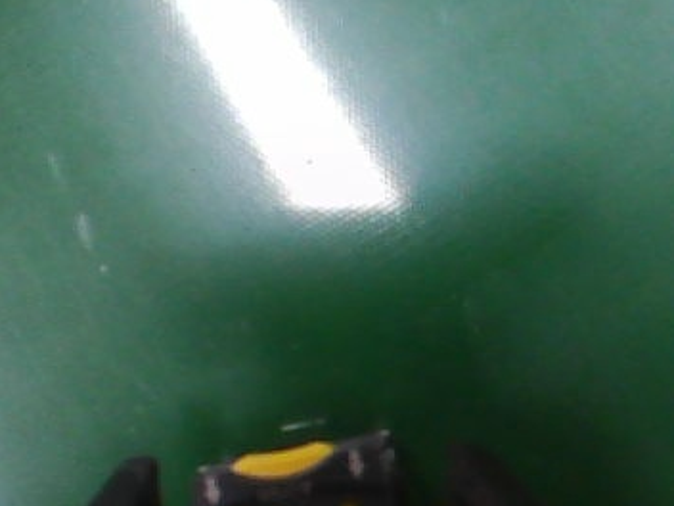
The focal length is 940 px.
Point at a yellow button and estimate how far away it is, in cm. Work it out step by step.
Location: (267, 464)
Edges: (237, 471), (333, 453)
Size in pixels = sqrt((333 - 237)**2 + (471 - 453)**2) = 98 px
Physical size ~ 1.1 cm
Depth = focal length * physical size / size in pixels = 940 * 1.1 / 98 = 10.6 cm
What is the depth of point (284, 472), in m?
0.107
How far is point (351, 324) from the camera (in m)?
0.153
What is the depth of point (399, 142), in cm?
15.2
